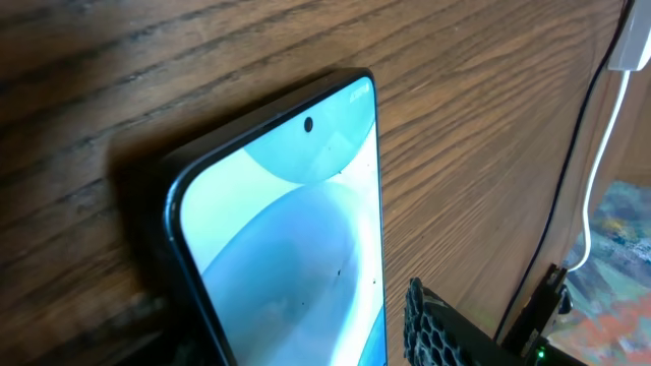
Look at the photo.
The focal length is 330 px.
Input: Would point column 388, row 219 be farther from the viewpoint than point column 358, row 317? True or false?
Output: true
Input: Give me the difference in range between point column 368, row 347 and point column 181, row 134, the first being farther.
Output: 5.5cm
Input: depth of point column 386, row 165
Output: 13.0cm
Input: Can you tell how far point column 21, row 261 is from the camera?
Output: 6.2cm
Input: Guess how far point column 369, row 301 is from the lens.
Output: 12.3cm
